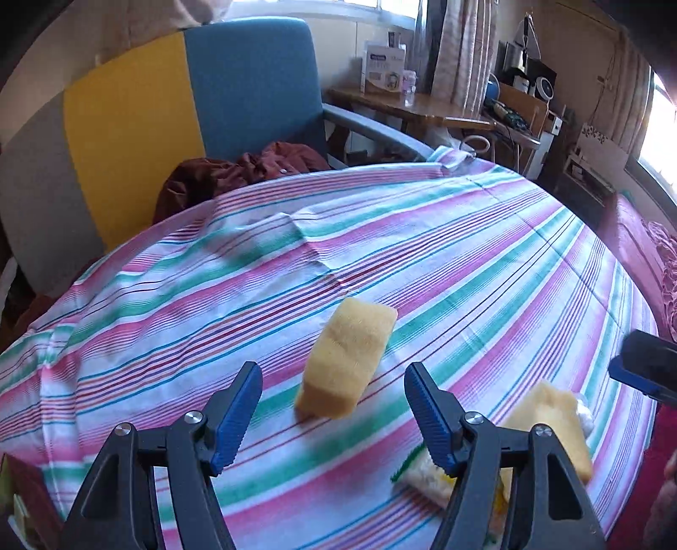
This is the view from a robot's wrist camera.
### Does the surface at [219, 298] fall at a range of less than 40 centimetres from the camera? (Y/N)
Y.

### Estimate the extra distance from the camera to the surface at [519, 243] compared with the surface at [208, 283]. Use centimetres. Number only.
6.4

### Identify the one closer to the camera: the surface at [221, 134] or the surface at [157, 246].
surface at [157, 246]

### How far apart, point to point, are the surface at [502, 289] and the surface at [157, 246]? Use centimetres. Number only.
38.9

